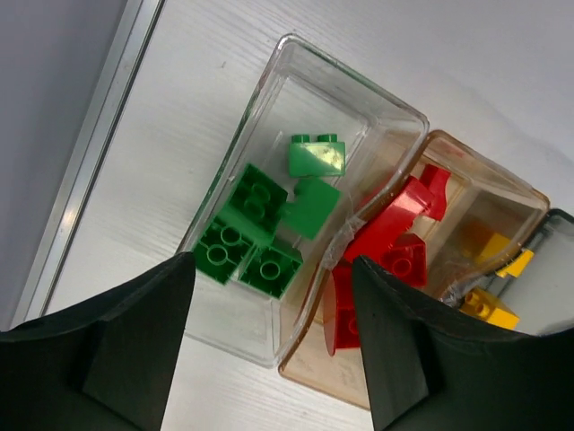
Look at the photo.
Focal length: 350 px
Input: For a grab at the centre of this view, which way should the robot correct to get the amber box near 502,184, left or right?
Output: Right
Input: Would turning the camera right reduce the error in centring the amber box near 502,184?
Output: Yes
